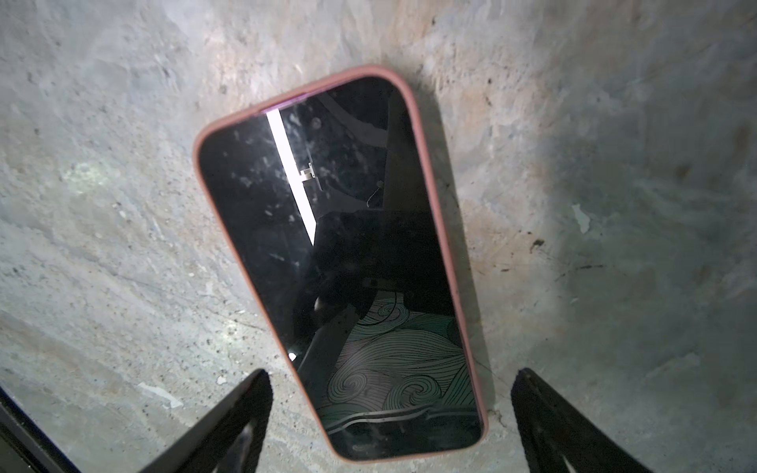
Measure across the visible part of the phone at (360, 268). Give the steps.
True size ≈ 7.4 cm
Opposite edges: (252, 293), (449, 249)
Apparent size = √((449 - 252)² + (293 - 249)²) = 202 px
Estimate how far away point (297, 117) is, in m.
0.078
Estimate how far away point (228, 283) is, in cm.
11.0
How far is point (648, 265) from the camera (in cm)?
9.9
